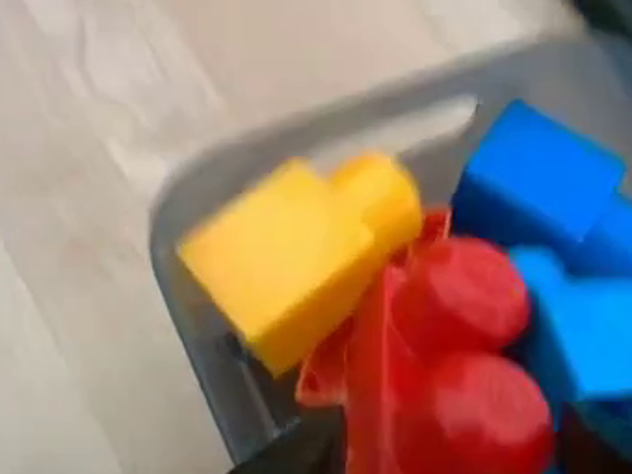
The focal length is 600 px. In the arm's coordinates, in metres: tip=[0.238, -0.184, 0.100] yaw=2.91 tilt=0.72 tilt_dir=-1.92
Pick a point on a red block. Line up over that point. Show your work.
Red block: pixel (445, 404)
Where the gripper would land: (450, 425)
Error right in the picture: about -0.001 m
Error up in the picture: about 0.004 m
Picture right, in the arm's axes = (cos(yaw), sin(yaw)) = (cos(2.91), sin(2.91)) = (-0.973, 0.230)
Picture up, in the arm's axes = (-sin(yaw), cos(yaw)) = (-0.230, -0.973)
Move = error right * picture right + error up * picture up = -0.001 * (-0.973, 0.230) + 0.004 * (-0.230, -0.973) = (0.000, -0.004) m
Target = tip + move = (0.238, -0.184) + (0.000, -0.004) = (0.238, -0.188) m
Distance to move = sqrt(0.000^2 + (-0.004)^2) = 0.004 m
Already lined up (within 0.02 m)? 0.004 < 0.02, so yes
